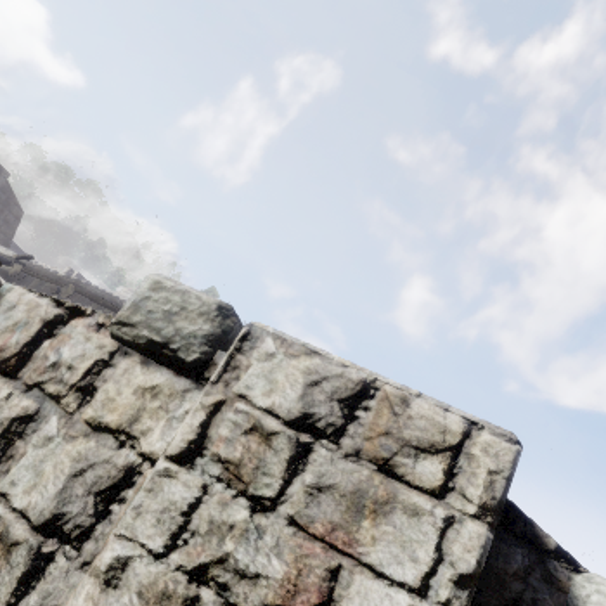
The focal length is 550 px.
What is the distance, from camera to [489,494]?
1974 millimetres

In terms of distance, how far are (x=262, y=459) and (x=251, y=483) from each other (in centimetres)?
10

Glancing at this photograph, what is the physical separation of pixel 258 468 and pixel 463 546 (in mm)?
813

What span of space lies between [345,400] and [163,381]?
1.12 metres

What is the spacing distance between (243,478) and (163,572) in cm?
42

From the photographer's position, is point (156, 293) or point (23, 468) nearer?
point (23, 468)

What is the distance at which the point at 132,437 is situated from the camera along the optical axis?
9.22ft

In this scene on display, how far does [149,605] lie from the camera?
2.01m

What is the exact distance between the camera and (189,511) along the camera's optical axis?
7.07ft

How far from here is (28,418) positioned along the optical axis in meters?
2.99

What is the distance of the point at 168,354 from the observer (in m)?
2.97

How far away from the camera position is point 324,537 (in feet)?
6.59

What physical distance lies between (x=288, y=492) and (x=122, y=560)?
25.8 inches

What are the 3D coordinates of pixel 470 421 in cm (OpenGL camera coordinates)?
(66, -47, -213)

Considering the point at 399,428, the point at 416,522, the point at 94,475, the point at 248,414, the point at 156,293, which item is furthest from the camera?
the point at 156,293

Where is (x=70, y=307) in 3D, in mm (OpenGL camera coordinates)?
(-1334, -32, -3332)

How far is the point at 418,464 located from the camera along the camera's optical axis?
6.82 feet

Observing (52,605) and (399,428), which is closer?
(399,428)

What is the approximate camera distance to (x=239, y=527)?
6.85 ft

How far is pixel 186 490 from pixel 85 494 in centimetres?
77

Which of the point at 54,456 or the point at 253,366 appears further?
the point at 54,456

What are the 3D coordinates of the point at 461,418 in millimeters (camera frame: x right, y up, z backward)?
(631, -458, -2139)

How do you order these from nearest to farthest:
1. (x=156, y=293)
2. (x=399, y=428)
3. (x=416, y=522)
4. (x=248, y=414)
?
(x=416, y=522), (x=399, y=428), (x=248, y=414), (x=156, y=293)
